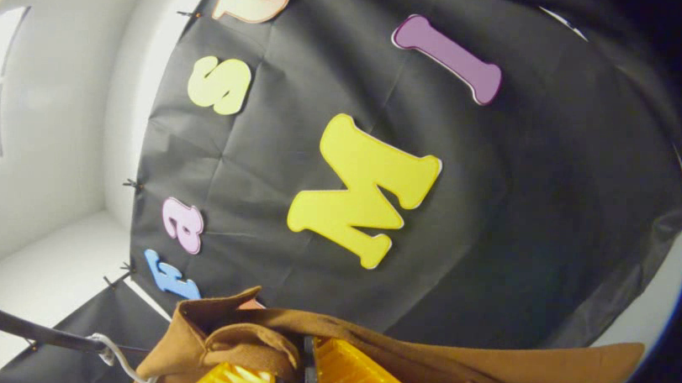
Please report the distance between the lens and the spot at [151, 246].

I'd estimate 87.2 cm.

Range to the spot at [83, 196]?

The camera is 144.5 cm from the spot at [83, 196].

Pick the nearer of the spot at [462, 150] and the spot at [256, 116].

The spot at [462, 150] is nearer the lens.

Is the spot at [366, 315] in excess of 130 cm from the lens? (yes/no)

no

